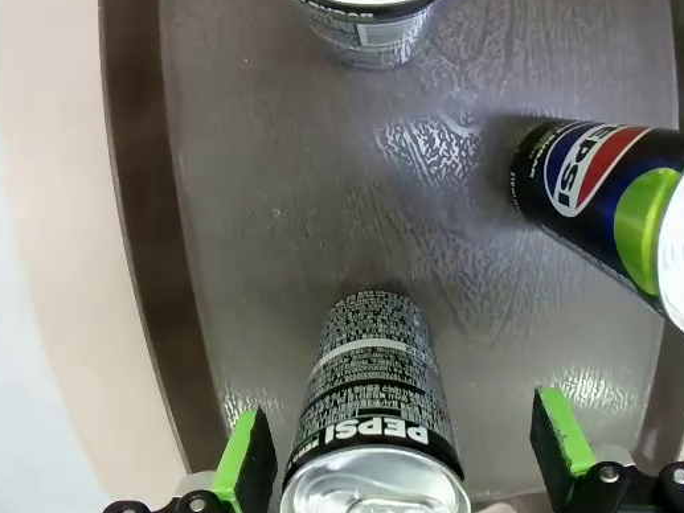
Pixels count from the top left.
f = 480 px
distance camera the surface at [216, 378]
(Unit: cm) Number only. 24.2
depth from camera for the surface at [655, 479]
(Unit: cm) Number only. 8.3
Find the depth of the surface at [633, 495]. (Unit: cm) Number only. 8.0
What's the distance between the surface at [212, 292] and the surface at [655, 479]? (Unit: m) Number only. 0.200
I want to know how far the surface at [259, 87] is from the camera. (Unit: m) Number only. 0.199
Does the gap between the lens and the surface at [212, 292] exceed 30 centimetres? No
